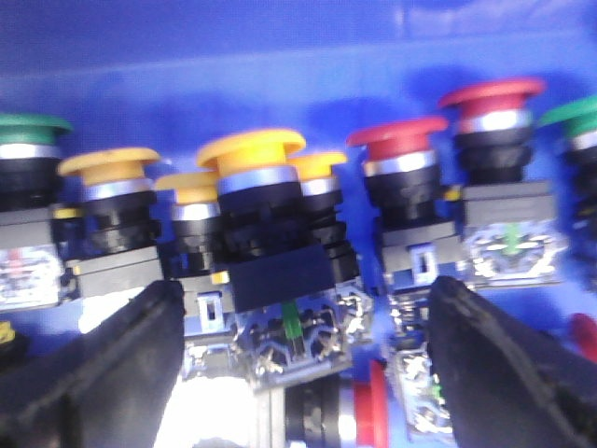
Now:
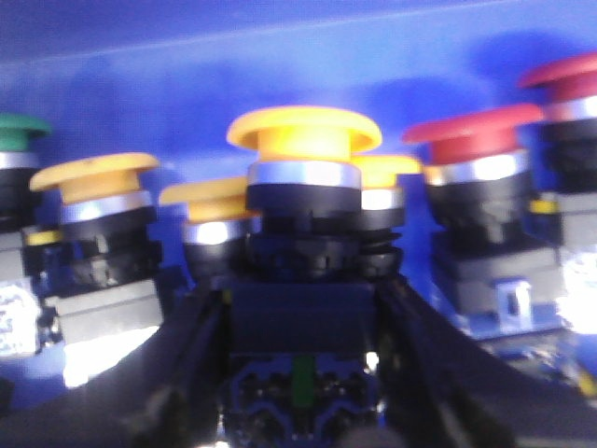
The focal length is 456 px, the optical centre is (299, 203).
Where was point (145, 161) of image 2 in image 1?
[148, 154]
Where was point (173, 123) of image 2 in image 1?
[171, 128]
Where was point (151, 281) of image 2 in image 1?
[153, 248]
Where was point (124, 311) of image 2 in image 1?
[129, 270]
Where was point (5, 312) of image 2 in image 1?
[33, 271]
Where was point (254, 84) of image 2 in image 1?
[237, 99]
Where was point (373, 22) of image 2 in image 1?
[331, 54]
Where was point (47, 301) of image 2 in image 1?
[68, 262]
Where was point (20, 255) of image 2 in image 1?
[48, 225]
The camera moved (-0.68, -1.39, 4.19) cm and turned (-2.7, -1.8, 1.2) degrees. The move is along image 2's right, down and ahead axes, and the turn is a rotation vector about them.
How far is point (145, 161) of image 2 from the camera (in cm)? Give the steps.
In image 1: (148, 154)
Lens distortion: small
With the camera's turn undone = (148, 154) rotated by (2.7, 1.8, -1.2) degrees = (162, 136)
Shift in y = 136 - 161 = -25 px
Pixels from centre = 136 - 203 = -67 px
Depth = (focal length · move down - pixels from centre · move ahead) / shift = (456 · (-1.39) - (-67) · 4.19) / (-25) = (-633.84 - (-280.73)) / (-25) = -353.11 / (-25) = 14.1 cm
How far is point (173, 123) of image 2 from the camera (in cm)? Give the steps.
In image 1: (171, 128)
Lens distortion: small
With the camera's turn undone = (171, 128) rotated by (2.7, 1.8, -1.2) degrees = (184, 109)
Shift in y = 109 - 123 = -14 px
Pixels from centre = 109 - 203 = -94 px
Depth = (focal length · move down - pixels from centre · move ahead) / shift = (456 · (-1.39) - (-94) · 4.19) / (-14) = (-633.84 - (-393.86)) / (-14) = -239.98 / (-14) = 17.1 cm
